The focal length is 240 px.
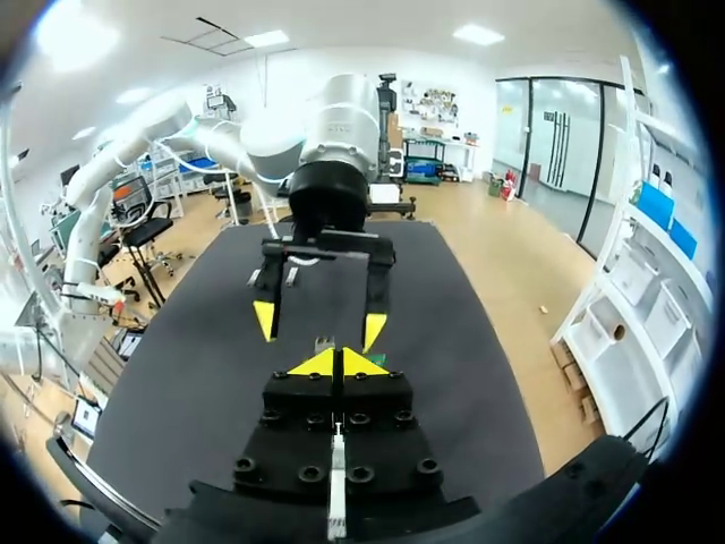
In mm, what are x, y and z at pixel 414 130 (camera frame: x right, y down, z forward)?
(1079, -2156, 3344)

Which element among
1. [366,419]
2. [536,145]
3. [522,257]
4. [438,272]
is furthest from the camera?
[536,145]

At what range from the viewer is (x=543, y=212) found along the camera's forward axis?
9.003 feet

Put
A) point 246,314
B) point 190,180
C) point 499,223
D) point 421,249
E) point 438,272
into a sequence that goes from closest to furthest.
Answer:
point 246,314, point 438,272, point 421,249, point 499,223, point 190,180

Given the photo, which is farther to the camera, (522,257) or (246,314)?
(522,257)

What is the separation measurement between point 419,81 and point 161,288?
14.256 ft

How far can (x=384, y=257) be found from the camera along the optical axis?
0.225 meters

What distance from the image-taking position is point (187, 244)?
90.39 inches

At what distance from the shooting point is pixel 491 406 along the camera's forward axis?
0.244 m

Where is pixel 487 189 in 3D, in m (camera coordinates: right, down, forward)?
(2.377, -1.256, 3.419)

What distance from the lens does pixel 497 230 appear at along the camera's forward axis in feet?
7.301

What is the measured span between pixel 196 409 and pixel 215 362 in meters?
0.091

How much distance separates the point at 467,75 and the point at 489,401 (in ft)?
14.969

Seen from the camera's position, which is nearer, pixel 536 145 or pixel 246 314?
pixel 246 314

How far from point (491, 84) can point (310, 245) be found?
4.795 meters

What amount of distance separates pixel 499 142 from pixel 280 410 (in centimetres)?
494.3

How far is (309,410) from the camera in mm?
70

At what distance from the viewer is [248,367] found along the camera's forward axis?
1.040 feet

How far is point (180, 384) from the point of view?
0.273m

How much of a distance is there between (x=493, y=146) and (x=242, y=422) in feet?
16.189

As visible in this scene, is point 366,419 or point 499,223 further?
point 499,223

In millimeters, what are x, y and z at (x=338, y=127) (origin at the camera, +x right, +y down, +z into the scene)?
(-10, -154, 240)

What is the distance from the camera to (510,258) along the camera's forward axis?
178.7 centimetres
